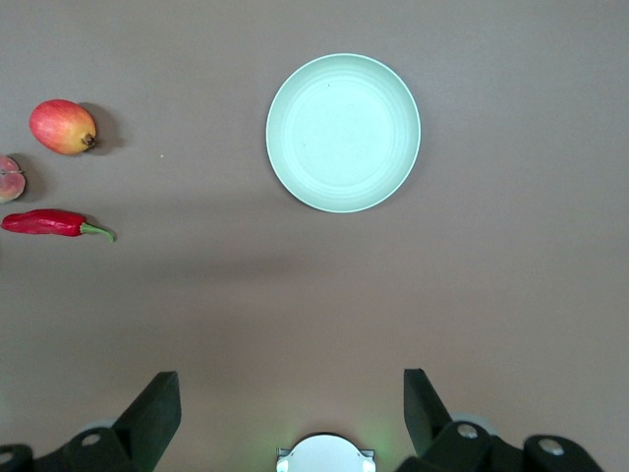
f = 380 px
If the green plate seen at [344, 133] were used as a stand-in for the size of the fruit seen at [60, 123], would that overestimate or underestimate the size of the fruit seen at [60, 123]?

overestimate

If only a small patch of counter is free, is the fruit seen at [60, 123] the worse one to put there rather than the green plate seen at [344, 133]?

no

